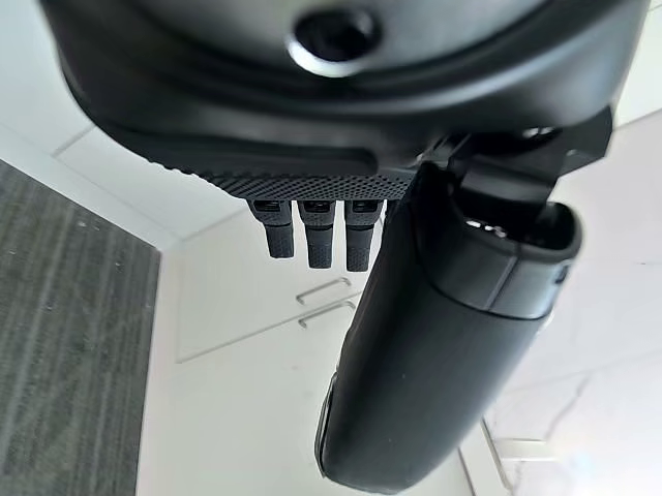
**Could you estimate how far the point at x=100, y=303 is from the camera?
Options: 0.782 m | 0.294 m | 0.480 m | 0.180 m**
0.782 m

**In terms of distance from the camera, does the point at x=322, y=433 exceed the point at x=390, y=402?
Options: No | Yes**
Yes

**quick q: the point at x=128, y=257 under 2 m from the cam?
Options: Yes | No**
Yes

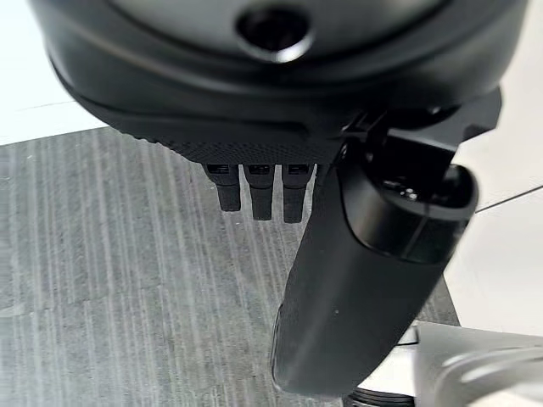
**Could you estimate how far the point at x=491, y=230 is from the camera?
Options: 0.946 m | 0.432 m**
0.432 m

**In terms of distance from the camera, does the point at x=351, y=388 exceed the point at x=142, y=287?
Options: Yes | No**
No

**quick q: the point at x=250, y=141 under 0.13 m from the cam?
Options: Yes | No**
Yes

